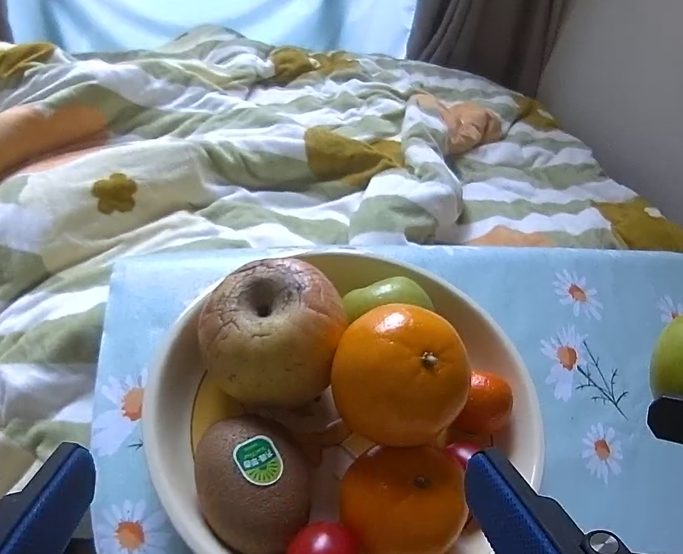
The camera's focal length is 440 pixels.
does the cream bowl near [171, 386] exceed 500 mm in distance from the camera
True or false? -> false
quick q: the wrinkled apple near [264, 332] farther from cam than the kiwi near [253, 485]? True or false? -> true
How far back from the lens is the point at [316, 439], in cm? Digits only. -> 21.1
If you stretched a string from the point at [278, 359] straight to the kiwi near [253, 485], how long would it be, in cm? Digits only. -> 5.2
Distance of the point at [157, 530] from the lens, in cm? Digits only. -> 16.8
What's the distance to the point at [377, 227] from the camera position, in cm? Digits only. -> 51.8
